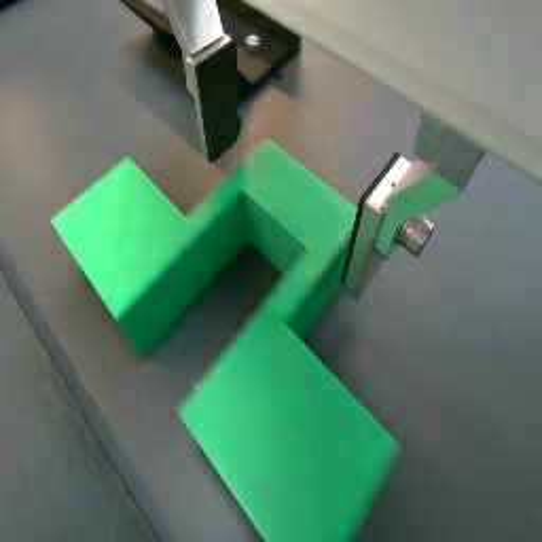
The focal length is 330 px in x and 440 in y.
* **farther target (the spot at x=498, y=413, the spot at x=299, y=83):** spot at x=299, y=83
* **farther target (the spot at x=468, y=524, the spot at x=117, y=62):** spot at x=117, y=62
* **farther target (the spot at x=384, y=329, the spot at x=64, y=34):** spot at x=64, y=34
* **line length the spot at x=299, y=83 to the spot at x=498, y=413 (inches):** 7.8
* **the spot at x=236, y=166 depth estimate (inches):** 8.3
